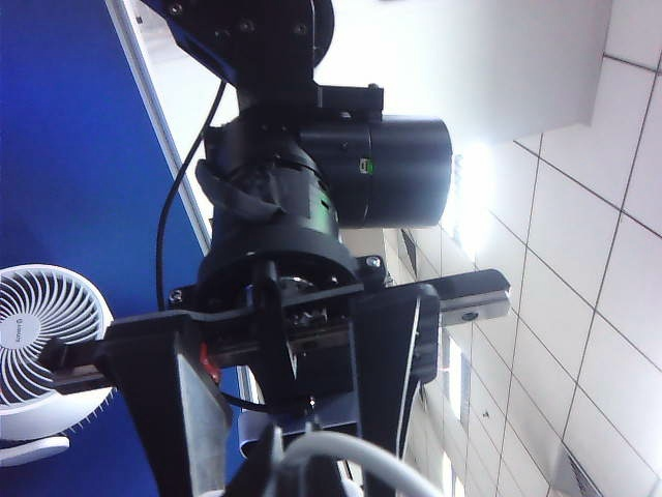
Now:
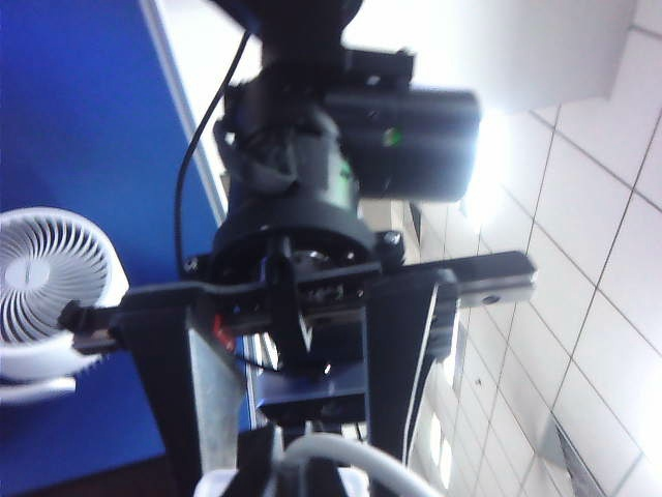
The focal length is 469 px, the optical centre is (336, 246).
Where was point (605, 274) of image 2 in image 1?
[602, 297]
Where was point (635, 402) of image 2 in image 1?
[645, 425]
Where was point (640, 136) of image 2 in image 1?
[623, 159]
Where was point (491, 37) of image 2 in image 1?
[470, 74]
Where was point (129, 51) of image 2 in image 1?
[116, 108]
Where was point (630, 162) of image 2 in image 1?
[615, 185]
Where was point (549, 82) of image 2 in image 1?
[529, 113]
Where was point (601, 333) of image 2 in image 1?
[604, 357]
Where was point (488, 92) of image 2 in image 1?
[471, 126]
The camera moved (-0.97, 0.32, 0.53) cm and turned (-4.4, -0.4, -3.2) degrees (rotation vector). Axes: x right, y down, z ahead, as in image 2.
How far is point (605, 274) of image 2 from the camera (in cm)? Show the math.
Same point in image 1: (602, 297)
Lens distortion: small
With the camera's turn undone = (602, 297) rotated by (4.4, 0.4, 3.2) degrees = (602, 276)
Disparity in x = 602 − 605 = -3 px, too small to triangulate
Depth ≈ 209.1 cm
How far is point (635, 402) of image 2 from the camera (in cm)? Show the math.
Same point in image 1: (645, 425)
Lens distortion: small
With the camera's turn undone = (645, 425) rotated by (4.4, 0.4, 3.2) degrees = (632, 402)
Disparity in x = 632 − 635 = -3 px, too small to triangulate
Depth ≈ 204.8 cm
